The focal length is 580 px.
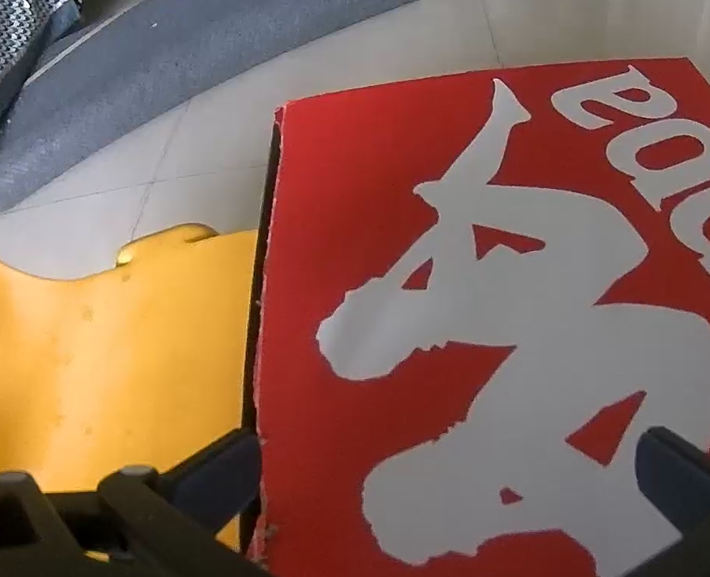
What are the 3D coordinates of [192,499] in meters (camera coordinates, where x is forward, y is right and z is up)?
(0.104, -0.033, -0.040)

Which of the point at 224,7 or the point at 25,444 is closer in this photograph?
the point at 25,444

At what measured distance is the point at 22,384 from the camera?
0.387 m

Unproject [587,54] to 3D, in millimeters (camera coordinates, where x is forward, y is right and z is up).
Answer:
(942, 416, 439)

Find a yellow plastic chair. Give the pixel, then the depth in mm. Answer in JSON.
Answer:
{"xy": [9, 338], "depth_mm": 395}

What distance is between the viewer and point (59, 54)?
1.200 meters

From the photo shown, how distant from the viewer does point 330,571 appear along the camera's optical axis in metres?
0.156

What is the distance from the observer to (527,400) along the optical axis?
181 mm

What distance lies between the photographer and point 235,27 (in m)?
1.020

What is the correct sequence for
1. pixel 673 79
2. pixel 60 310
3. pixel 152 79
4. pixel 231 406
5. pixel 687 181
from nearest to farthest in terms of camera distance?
pixel 687 181 → pixel 673 79 → pixel 231 406 → pixel 60 310 → pixel 152 79

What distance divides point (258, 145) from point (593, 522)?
850mm

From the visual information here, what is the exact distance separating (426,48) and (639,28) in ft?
1.474

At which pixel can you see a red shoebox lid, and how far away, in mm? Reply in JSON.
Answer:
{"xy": [552, 324], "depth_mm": 197}

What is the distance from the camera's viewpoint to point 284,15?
1036mm

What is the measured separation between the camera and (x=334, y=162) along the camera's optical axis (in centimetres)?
27.7

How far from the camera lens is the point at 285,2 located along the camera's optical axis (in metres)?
1.040

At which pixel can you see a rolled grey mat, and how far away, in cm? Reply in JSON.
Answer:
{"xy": [202, 51], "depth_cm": 100.2}

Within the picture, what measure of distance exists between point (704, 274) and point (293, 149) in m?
0.203

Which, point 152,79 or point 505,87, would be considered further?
point 152,79
